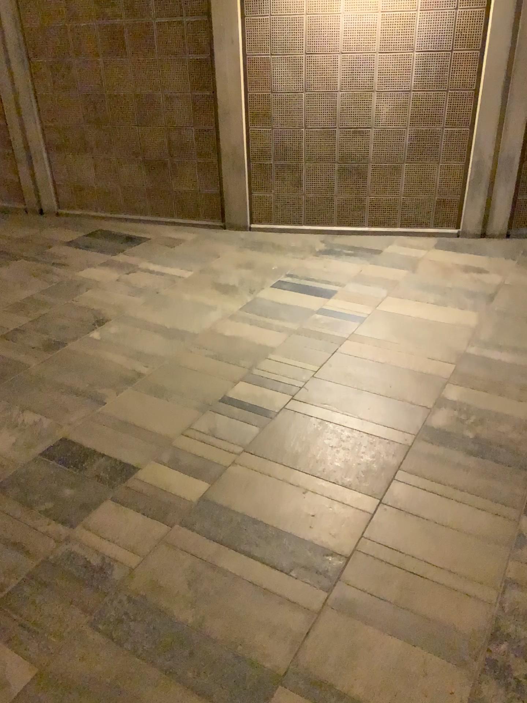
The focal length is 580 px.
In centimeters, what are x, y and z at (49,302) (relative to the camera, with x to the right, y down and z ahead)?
(-139, -27, 381)

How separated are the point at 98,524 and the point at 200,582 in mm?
463

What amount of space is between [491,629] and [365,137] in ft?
11.9

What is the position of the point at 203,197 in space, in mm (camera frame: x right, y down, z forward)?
(-501, -1236, 4934)

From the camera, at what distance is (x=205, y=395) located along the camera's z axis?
9.25 feet

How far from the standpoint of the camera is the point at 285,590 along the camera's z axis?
1.83 metres

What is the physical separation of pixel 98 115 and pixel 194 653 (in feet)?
14.6

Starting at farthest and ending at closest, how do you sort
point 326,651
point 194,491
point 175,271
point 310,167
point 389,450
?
1. point 310,167
2. point 175,271
3. point 389,450
4. point 194,491
5. point 326,651

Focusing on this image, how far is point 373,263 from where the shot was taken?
4.22 metres

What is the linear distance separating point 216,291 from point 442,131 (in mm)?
2062

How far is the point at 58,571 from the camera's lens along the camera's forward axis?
192 centimetres

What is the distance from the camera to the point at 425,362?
2.99m

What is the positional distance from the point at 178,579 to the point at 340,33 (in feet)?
12.5

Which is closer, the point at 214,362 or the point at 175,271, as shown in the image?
the point at 214,362

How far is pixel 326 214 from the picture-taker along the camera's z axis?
4789 millimetres

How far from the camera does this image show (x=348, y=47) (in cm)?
415

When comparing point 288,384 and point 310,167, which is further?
point 310,167

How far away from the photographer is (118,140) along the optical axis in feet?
16.1

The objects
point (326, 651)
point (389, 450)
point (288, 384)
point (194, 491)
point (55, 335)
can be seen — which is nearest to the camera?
point (326, 651)

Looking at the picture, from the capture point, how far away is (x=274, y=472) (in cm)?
233

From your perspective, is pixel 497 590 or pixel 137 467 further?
pixel 137 467

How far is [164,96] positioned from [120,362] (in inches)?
101

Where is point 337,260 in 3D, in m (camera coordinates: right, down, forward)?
(0.55, -0.61, 4.28)
